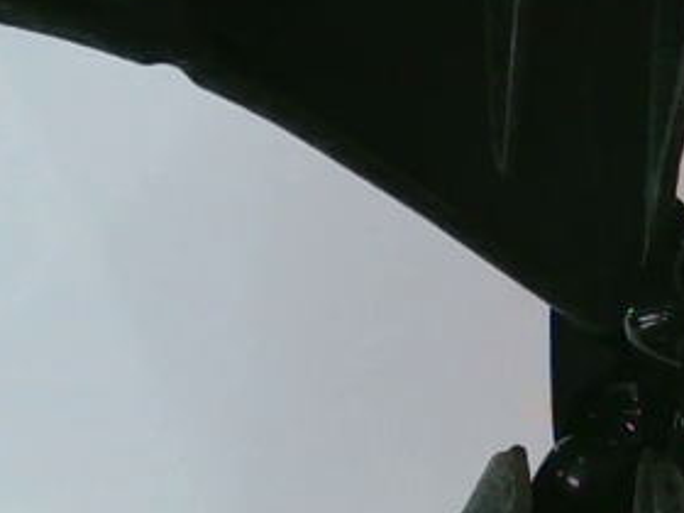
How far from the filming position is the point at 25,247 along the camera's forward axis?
699mm

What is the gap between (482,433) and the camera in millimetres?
679

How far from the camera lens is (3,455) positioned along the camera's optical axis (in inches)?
27.19

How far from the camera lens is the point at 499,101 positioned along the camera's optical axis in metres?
0.127

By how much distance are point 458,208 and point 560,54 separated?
2.3 centimetres

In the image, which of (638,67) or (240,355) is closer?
(638,67)

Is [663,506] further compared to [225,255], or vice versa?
[225,255]

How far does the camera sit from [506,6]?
121 mm

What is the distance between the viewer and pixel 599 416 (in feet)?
0.483

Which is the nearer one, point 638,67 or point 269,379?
point 638,67

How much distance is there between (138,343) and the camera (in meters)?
0.693

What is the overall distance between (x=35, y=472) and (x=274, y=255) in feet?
0.636

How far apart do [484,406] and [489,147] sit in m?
0.566

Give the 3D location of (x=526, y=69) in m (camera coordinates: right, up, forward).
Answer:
(0.022, 0.022, 0.125)

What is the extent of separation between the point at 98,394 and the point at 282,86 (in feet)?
1.964

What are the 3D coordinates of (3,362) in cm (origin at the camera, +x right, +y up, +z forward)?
(-19.6, -6.6, 69.5)

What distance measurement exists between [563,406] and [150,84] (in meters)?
0.580

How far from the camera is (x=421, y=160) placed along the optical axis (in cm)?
12.9

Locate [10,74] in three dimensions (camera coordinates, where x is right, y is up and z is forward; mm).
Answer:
(-190, 107, 707)

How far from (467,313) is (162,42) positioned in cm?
58.7

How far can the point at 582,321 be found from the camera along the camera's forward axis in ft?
0.479
